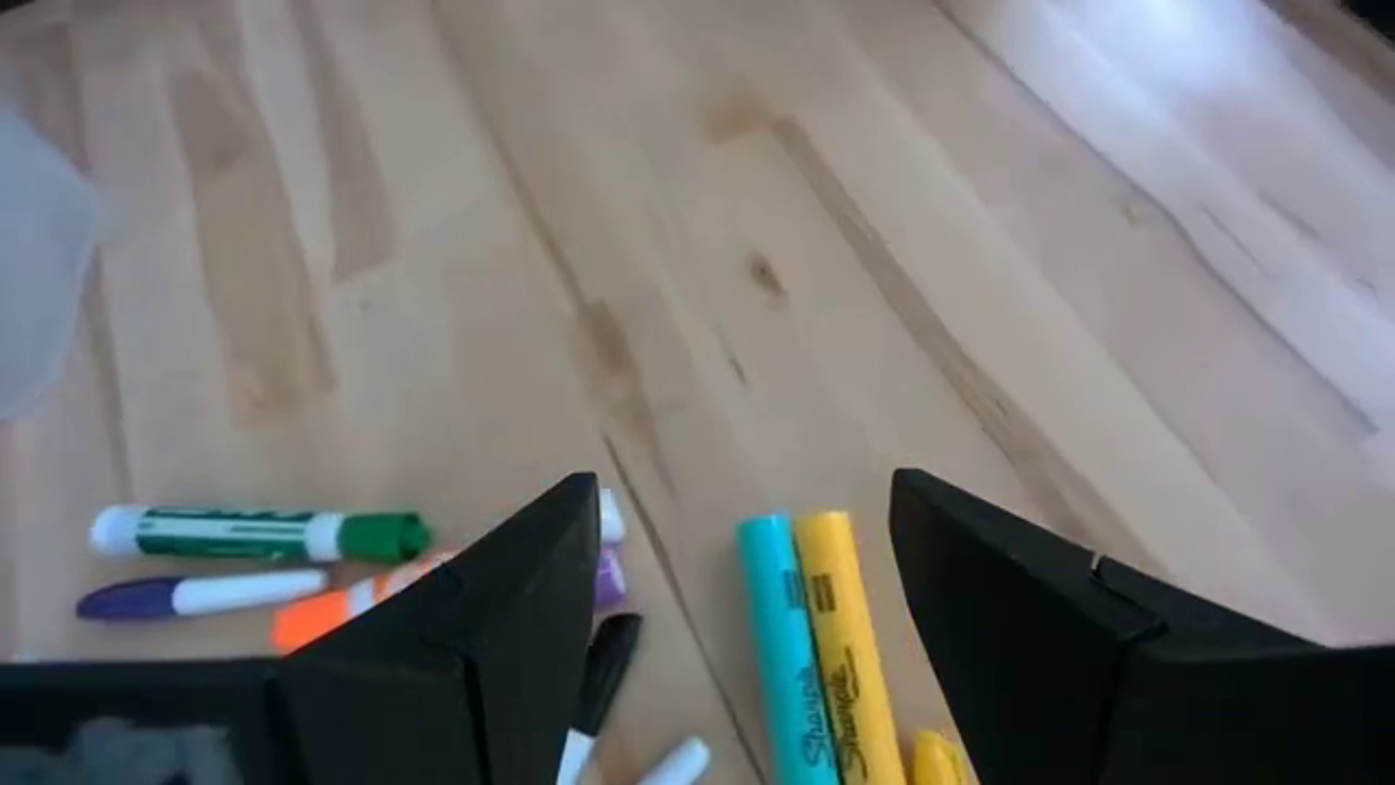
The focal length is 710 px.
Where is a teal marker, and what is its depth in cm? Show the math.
Location: (792, 685)
Edges: (760, 655), (811, 647)
Apparent span = √((811 - 760)² + (655 - 647)²) = 52 px
Actual span ≈ 1.6 cm
Distance = focal length · actual span / apparent span = 710 · 1.6 / 52 = 21.8 cm
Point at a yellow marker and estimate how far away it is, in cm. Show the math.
Location: (844, 639)
Edges: (817, 657), (875, 645)
Apparent span = √((875 - 817)² + (657 - 645)²) = 59 px
Actual span ≈ 1.7 cm
Distance = focal length · actual span / apparent span = 710 · 1.7 / 59 = 20.5 cm
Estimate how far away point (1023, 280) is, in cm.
26.8
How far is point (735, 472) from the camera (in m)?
0.250
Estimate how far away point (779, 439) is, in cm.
25.3
